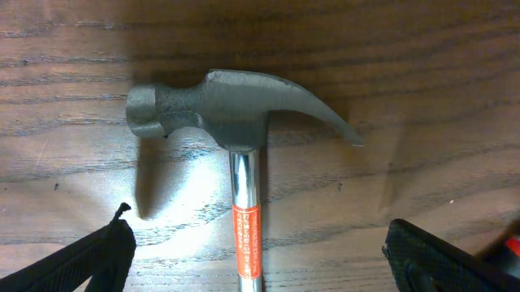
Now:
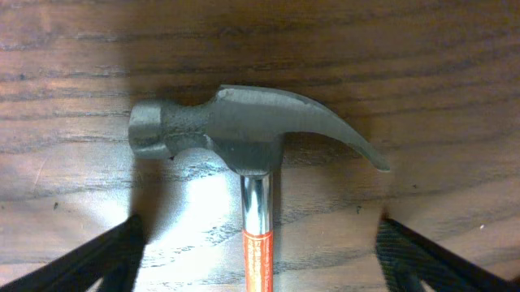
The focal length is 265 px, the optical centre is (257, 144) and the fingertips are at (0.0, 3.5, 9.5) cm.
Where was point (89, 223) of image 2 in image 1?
[88, 203]
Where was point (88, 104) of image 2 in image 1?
[88, 88]
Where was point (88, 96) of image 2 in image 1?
[87, 80]
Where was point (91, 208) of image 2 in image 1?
[90, 188]
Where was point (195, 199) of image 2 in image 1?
[188, 178]
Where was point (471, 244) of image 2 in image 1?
[443, 218]
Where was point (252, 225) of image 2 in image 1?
[240, 199]
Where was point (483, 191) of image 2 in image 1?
[451, 167]
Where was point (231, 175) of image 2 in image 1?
[222, 155]
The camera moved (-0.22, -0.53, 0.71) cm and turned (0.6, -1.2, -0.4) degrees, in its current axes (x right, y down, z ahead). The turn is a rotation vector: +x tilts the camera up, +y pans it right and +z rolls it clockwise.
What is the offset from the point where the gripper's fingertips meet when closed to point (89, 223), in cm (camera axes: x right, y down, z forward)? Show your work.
Match in image 1: (88, 203)
Lens distortion: small
Without the rotation = (88, 203) rotated by (-0.6, 1.2, 0.4) degrees = (95, 204)
Parallax in y = 204 - 223 = -19 px
Pixels from centre = 204 - 144 = 60 px
Depth = (focal length × move down - pixels from centre × move ahead) / parallax = (265 × (-0.53) - 60 × 0.71) / (-19) = (-140.45 - 42.6) / (-19) = -183.05 / (-19) = 9.6 cm
Right of the camera = (x - centre x) × depth / focal length = (89 - 257) × 9.6 / 265 = -6.1 cm
Down from the camera = (y - centre y) × depth / focal length = (223 - 144) × 9.6 / 265 = 2.9 cm
Offset = (right, down, depth) - fingertips = (-6.1, 2.9, 9.6) - (0.0, 3.5, 9.5) = (-6.1, -0.6, 0.1) cm
Between the fingers? no
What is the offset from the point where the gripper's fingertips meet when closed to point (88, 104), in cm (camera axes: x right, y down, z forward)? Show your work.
Match in image 1: (88, 88)
Lens distortion: small
Without the rotation = (88, 88) rotated by (-0.6, 1.2, 0.4) degrees = (96, 90)
Parallax in y = 90 - 104 = -14 px
Pixels from centre = 90 - 144 = -54 px
Depth = (focal length × move down - pixels from centre × move ahead) / parallax = (265 × (-0.53) - (-54) × 0.71) / (-14) = (-140.45 - (-38.34)) / (-14) = -102.11 / (-14) = 7.3 cm
Right of the camera = (x - centre x) × depth / focal length = (88 - 257) × 7.3 / 265 = -4.7 cm
Down from the camera = (y - centre y) × depth / focal length = (104 - 144) × 7.3 / 265 = -1.1 cm
Offset = (right, down, depth) - fingertips = (-4.7, -1.1, 7.3) - (0.0, 3.5, 9.5) = (-4.7, -4.6, -2.2) cm
Between the fingers? no
